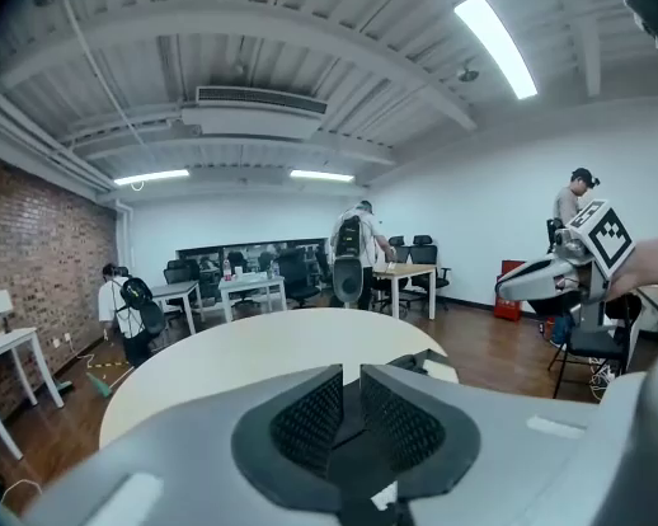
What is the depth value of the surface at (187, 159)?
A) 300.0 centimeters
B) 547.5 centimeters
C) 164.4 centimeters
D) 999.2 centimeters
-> A
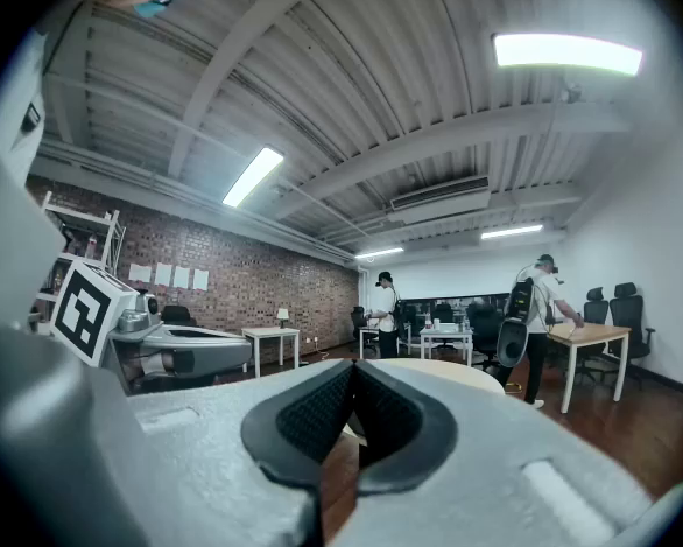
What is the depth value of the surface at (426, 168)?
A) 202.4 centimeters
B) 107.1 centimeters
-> A
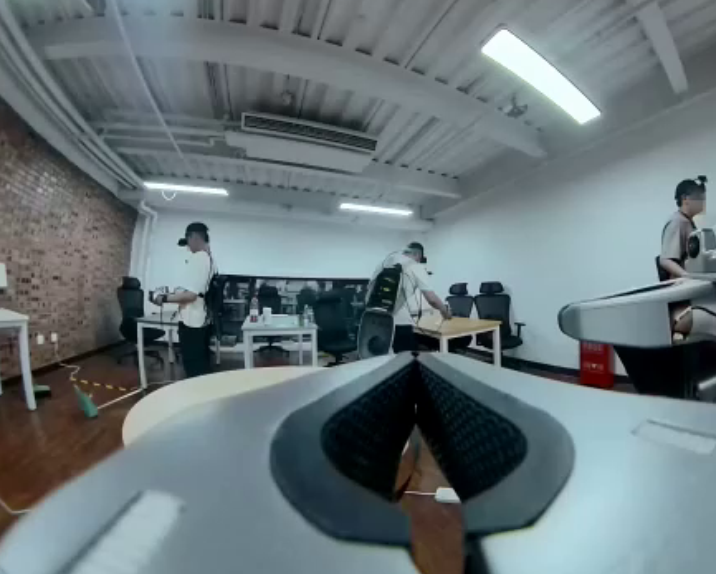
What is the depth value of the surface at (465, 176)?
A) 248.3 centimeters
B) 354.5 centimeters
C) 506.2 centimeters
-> B
